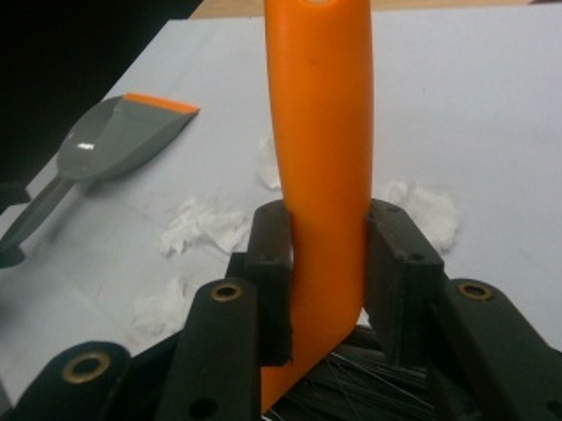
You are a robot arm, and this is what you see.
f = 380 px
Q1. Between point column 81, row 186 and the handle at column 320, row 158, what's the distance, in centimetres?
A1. It's about 46.9 centimetres.

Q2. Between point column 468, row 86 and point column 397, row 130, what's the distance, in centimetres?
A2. It's about 6.1 centimetres.

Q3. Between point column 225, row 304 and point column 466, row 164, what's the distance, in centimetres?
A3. It's about 23.5 centimetres.

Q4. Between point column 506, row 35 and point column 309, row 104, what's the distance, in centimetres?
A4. It's about 29.5 centimetres.

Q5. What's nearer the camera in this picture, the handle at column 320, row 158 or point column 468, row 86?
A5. Should be the handle at column 320, row 158.

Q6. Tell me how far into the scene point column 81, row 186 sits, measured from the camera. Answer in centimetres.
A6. About 47.9 centimetres.

